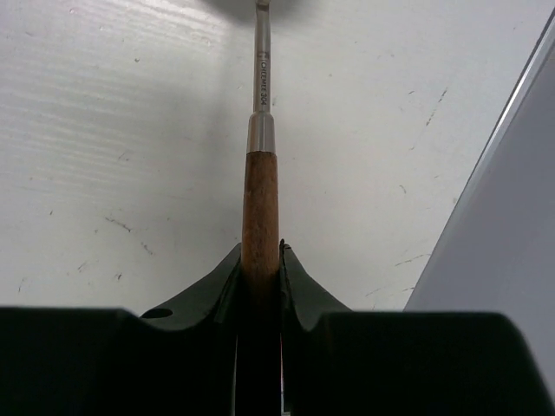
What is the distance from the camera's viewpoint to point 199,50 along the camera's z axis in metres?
0.169

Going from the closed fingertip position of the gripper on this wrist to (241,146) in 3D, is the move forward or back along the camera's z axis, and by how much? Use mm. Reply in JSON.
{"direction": "forward", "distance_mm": 46}

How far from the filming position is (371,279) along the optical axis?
266 millimetres

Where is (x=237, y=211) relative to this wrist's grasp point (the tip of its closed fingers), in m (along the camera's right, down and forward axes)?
(-0.019, -0.017, 0.062)

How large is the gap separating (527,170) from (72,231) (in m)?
0.326

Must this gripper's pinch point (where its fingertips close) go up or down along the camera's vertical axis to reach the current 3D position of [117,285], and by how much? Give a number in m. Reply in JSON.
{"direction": "down", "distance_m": 0.029}

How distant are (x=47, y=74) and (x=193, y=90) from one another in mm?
67

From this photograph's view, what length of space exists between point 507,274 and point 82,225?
0.318 m

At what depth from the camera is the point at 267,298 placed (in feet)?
0.334

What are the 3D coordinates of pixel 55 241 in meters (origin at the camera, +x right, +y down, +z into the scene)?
(-0.125, 0.016, 0.190)

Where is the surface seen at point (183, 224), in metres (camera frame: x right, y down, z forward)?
(-0.057, 0.007, 0.205)

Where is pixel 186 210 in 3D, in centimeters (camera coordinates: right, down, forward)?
(-5.5, -0.2, 20.2)

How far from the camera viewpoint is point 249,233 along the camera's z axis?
0.353 feet

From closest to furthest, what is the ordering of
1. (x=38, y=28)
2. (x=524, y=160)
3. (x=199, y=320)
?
1. (x=199, y=320)
2. (x=38, y=28)
3. (x=524, y=160)

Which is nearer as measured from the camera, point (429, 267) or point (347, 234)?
point (347, 234)

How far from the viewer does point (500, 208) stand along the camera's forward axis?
271 millimetres

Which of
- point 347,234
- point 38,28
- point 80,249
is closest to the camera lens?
point 38,28

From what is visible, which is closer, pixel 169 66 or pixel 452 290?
pixel 169 66

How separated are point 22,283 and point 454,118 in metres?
0.288

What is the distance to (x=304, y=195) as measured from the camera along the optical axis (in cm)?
21.9

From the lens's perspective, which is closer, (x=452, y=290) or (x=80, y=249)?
(x=80, y=249)

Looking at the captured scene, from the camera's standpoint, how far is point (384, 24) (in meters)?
0.188

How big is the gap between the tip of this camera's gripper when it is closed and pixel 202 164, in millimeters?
73

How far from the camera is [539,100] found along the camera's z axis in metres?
0.247

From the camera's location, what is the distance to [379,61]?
0.196 m

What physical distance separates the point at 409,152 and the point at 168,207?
0.160m

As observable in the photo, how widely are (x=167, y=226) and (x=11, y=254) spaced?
0.085 m
